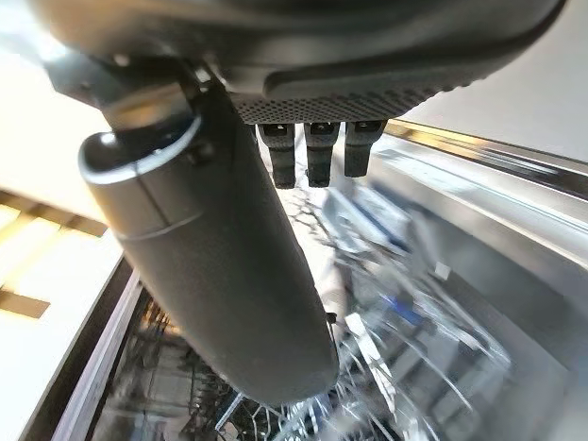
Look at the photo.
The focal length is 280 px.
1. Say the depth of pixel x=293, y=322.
7.8 cm
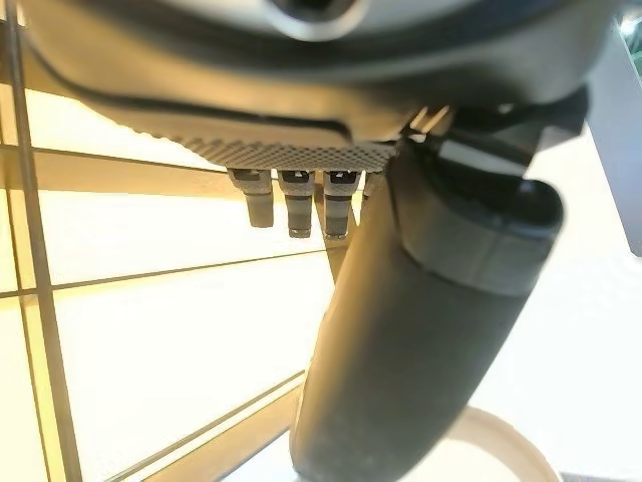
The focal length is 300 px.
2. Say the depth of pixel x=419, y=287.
6.1 cm
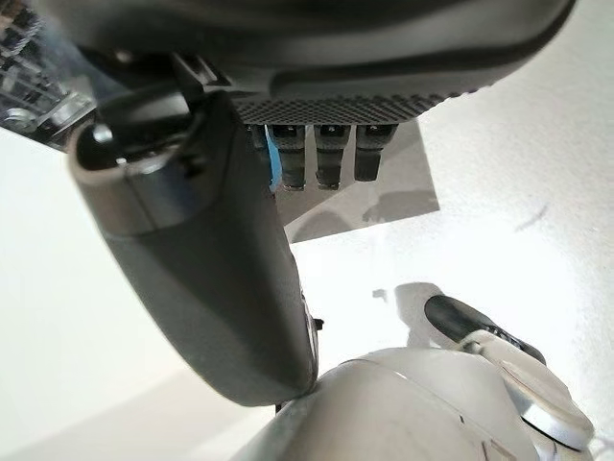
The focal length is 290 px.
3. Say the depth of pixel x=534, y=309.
51.4 cm
